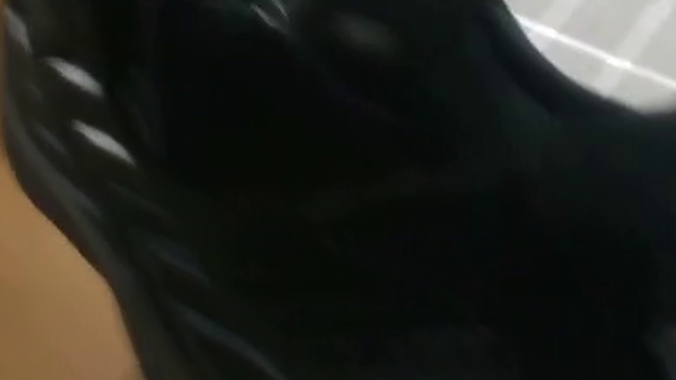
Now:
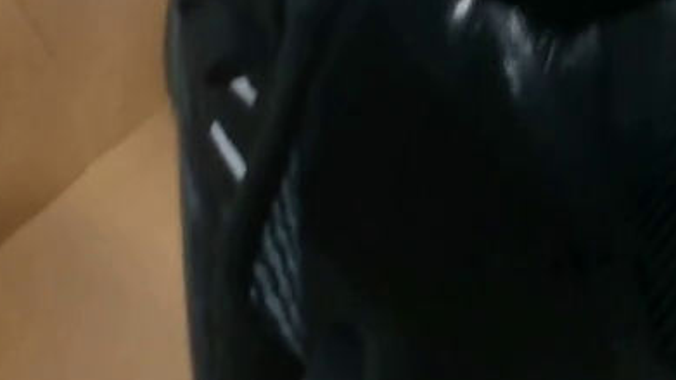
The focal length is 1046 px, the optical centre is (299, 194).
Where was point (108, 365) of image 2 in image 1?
[28, 351]
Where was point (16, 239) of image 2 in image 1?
out of view
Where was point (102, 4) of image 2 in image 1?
out of view
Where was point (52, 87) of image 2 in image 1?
out of view
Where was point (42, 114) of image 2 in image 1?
out of view
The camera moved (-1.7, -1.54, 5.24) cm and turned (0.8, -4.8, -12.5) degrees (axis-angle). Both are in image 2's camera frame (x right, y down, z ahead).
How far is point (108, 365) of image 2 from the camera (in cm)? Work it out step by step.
Match in image 1: (28, 351)
Lens distortion: small
Corrected for the turn = (28, 351) rotated by (-0.8, 4.8, 12.5) degrees = (90, 311)
Parallax in y = 311 - 365 = -54 px
Pixels from centre = 311 - 194 = 117 px
Depth = (focal length · move down - pixels from centre · move ahead) / parallax = (1046 · (-1.54) - 117 · 5.24) / (-54) = (-1610.84 - 613.08) / (-54) = -2223.92 / (-54) = 41.2 cm
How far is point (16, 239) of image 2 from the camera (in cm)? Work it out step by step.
Match in image 1: out of view, so can't triangulate
Depth ≈ 46.0 cm
